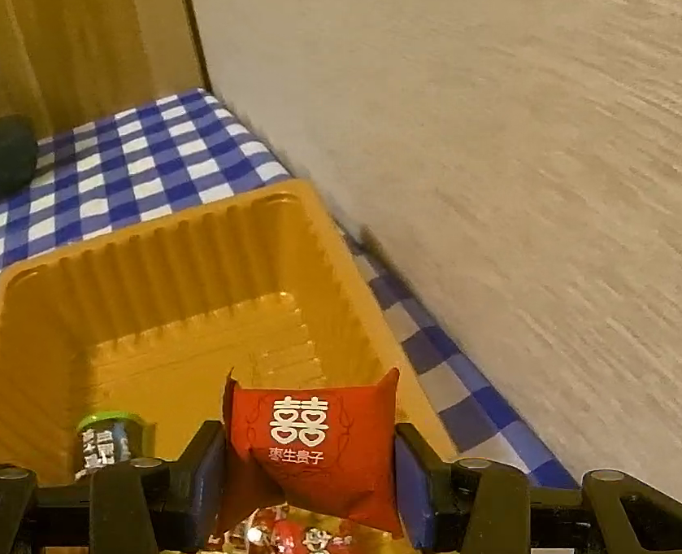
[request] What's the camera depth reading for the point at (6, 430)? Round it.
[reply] 27cm
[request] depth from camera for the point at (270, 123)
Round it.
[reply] 55cm
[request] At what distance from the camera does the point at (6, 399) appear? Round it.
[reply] 28cm
